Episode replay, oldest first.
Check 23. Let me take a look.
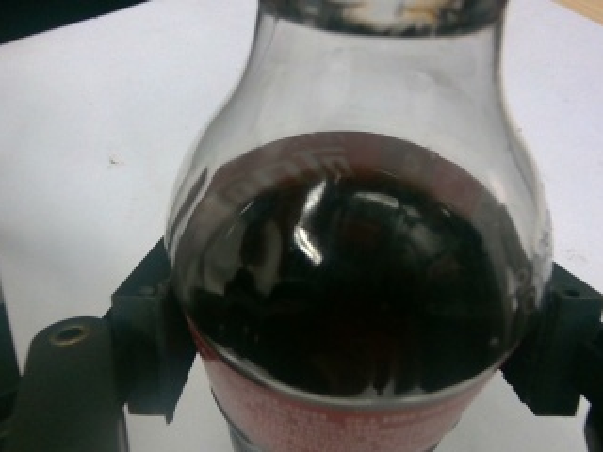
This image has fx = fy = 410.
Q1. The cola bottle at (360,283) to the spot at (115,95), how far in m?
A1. 0.318 metres

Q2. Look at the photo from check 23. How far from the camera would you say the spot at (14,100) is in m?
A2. 0.320 metres

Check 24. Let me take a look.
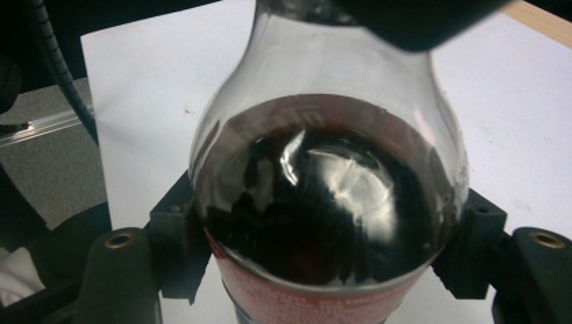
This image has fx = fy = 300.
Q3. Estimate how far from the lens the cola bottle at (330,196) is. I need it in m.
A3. 0.062 metres

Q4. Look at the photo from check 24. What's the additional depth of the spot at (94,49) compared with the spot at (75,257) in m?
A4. 0.056 metres

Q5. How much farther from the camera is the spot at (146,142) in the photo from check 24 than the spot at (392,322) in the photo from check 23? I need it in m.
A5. 0.201 metres

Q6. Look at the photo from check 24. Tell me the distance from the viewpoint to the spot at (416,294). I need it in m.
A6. 0.183 metres

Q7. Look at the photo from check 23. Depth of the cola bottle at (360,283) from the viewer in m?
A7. 0.066 metres

